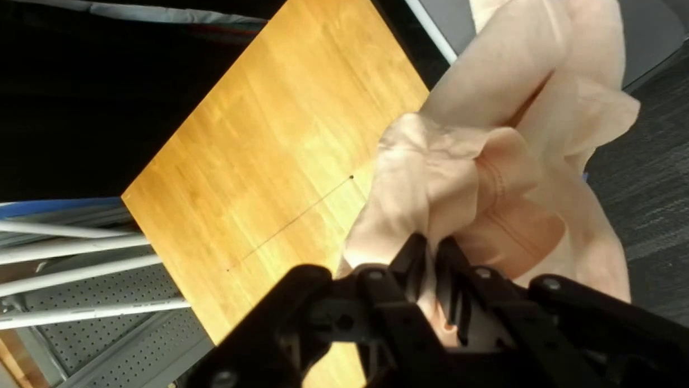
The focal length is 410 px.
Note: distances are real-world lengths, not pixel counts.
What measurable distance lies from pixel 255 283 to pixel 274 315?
60.7cm

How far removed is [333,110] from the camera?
53.1 centimetres

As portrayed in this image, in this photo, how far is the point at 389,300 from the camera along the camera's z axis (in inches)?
4.35

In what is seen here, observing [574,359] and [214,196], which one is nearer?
[574,359]

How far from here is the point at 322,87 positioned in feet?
1.746

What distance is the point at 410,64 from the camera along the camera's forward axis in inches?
18.48

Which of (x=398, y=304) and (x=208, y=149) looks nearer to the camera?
(x=398, y=304)

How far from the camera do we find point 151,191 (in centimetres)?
76.5

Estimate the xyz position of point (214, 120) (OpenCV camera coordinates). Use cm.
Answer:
(-20.1, -11.4, 64.1)

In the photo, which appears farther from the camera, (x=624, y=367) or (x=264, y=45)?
(x=264, y=45)

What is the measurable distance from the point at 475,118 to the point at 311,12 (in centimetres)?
39.9

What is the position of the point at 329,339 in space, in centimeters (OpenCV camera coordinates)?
(-0.4, 4.3, 12.0)

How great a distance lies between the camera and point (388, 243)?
6.45 inches

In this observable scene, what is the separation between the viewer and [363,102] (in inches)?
19.97

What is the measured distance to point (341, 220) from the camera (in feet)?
1.853

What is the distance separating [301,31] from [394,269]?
1.520 ft

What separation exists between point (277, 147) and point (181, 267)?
1.143ft

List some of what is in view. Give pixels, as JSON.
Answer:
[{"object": "cloth", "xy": [495, 179]}]
